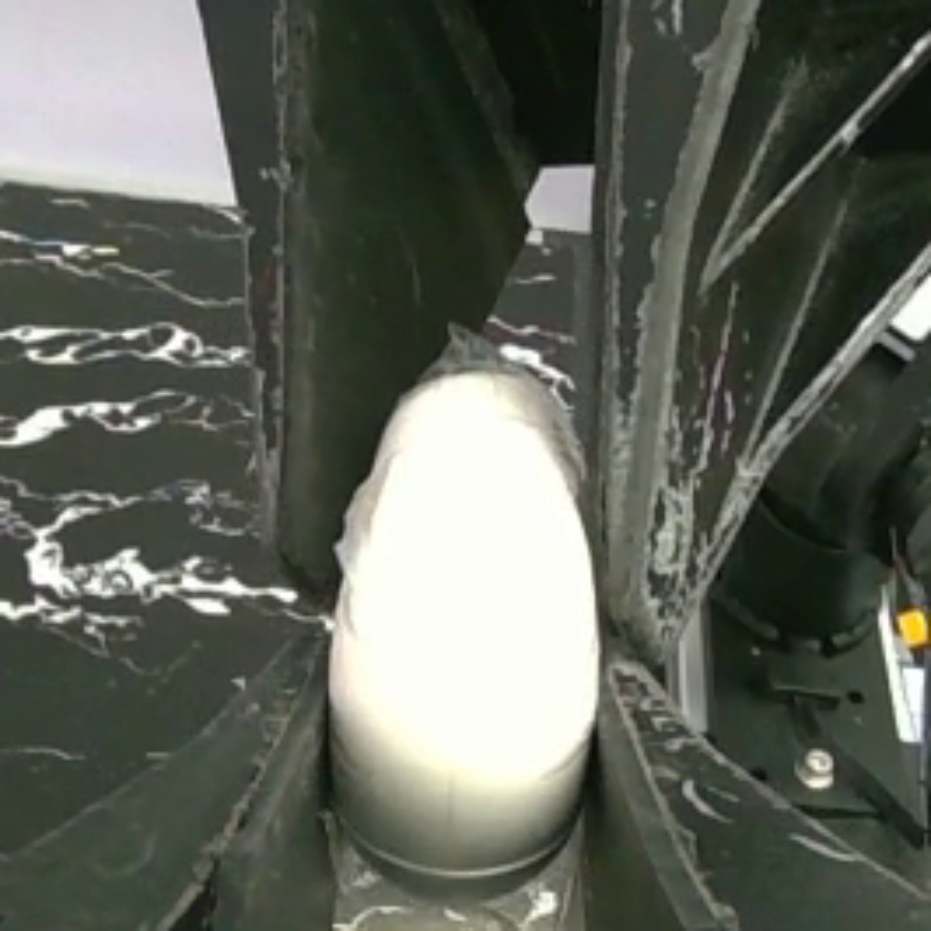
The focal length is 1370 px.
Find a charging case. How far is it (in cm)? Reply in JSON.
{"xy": [463, 596], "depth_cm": 11.8}
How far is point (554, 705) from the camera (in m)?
0.12
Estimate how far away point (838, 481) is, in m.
0.45
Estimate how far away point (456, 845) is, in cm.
11.6
